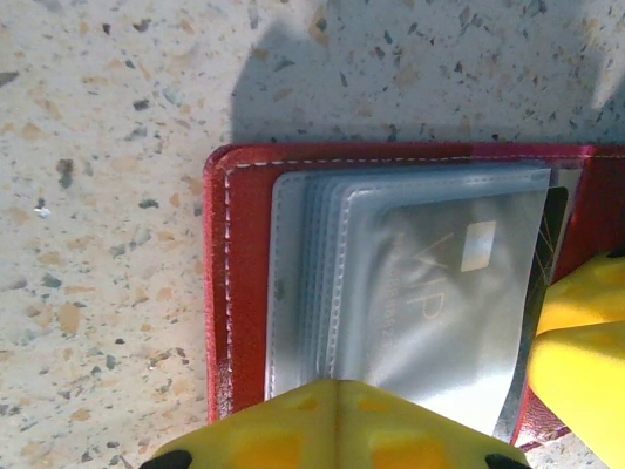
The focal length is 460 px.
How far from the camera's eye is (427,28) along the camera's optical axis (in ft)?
0.288

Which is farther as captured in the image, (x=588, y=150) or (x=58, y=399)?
(x=588, y=150)

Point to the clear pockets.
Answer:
(307, 273)

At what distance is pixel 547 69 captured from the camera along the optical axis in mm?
105

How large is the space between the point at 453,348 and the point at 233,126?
0.222ft

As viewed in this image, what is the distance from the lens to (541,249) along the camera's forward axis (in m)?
0.108

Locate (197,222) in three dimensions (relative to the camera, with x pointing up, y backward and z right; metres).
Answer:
(0.002, -0.081, -0.020)

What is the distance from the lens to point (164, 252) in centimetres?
8.0

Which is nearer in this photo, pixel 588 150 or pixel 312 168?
pixel 312 168

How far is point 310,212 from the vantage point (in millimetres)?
81

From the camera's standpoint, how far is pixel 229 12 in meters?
0.072

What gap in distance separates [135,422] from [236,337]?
27 mm

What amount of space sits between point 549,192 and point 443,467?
72 mm

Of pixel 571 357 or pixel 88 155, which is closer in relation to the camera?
pixel 88 155

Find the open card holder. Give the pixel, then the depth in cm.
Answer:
(243, 285), 8.3 cm

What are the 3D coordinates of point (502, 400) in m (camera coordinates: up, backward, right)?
(-0.044, -0.119, 0.051)

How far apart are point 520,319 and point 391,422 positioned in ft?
0.188

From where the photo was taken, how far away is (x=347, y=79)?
0.276 ft

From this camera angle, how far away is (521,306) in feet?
0.360
